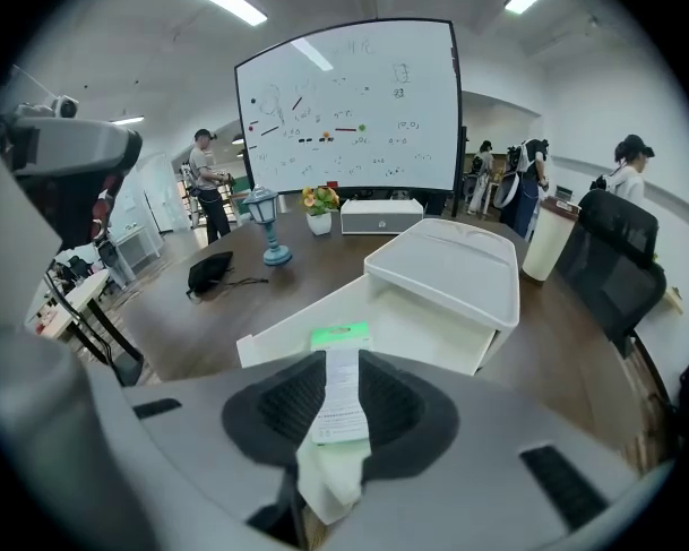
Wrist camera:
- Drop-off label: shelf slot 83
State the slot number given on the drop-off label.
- Slot 83
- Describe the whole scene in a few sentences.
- A gripper holds a small white and green package over a dark wooden table, near an open white container. The table also has a blue lantern, a small potted plant with flowers, a black pouch and a tall cream-coloured cup. Behind it are a large whiteboard covered in writing and several people standing in a bright room.
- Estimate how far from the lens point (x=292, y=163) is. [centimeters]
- 82.0 cm
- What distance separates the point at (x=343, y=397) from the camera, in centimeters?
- 14.7 cm
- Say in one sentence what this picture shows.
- A wide-angle view from a gripper holding a small package above a table in a bright indoor room, with a whiteboard and people in the background.
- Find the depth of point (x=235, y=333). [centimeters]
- 24.5 cm
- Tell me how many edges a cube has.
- A cube has 12 edges.
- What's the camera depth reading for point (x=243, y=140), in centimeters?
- 77.8 cm
